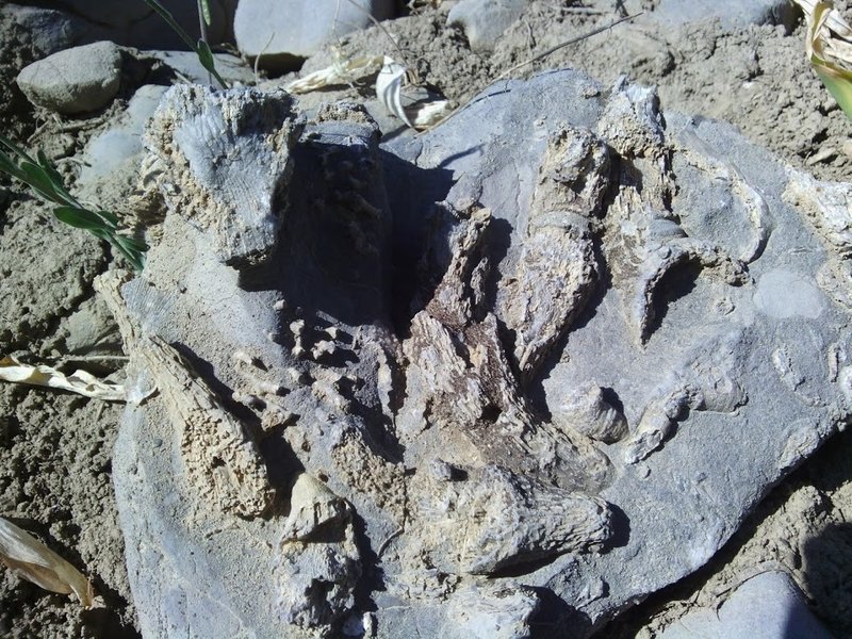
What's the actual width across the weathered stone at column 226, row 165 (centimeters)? ~4.2 cm
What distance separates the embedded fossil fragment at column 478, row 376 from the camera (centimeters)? ~41.0 cm
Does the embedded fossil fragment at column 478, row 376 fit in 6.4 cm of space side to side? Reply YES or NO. YES
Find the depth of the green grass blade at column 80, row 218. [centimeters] ~43.6 cm
